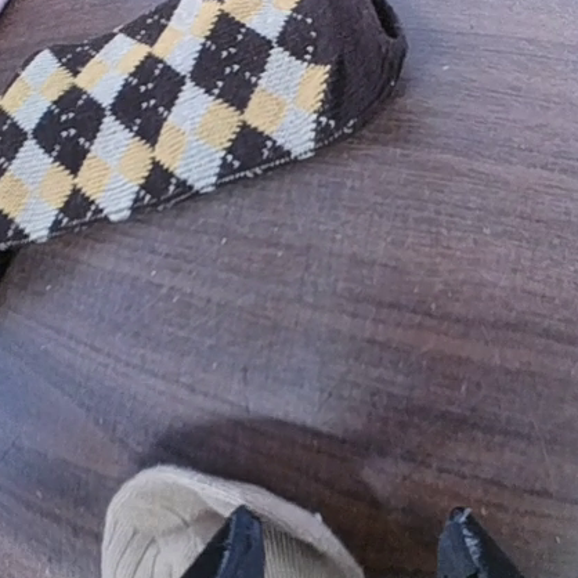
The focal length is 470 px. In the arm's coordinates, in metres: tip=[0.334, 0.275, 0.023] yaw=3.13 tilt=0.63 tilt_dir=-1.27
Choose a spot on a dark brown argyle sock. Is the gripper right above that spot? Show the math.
Dark brown argyle sock: at (262, 65)
Spot straight below the gripper: (359, 515)
Offset right in the picture ≈ -0.022 m
Offset up in the picture ≈ 0.118 m
Picture right, in the arm's axes = (cos(yaw), sin(yaw)) = (cos(3.13), sin(3.13)) = (-1.000, 0.012)
Picture up, in the arm's axes = (-sin(yaw), cos(yaw)) = (-0.012, -1.000)
Move = offset right * picture right + offset up * picture up = -0.022 * (-1.000, 0.012) + 0.118 * (-0.012, -1.000) = (0.021, -0.118) m
New position = tip + move = (0.334, 0.275) + (0.021, -0.118) = (0.355, 0.157) m
Length of the move = sqrt(0.021^2 + (-0.118)^2) = 0.120 m
Lined up (within 0.02 m)? 0.120 >= 0.02, so no
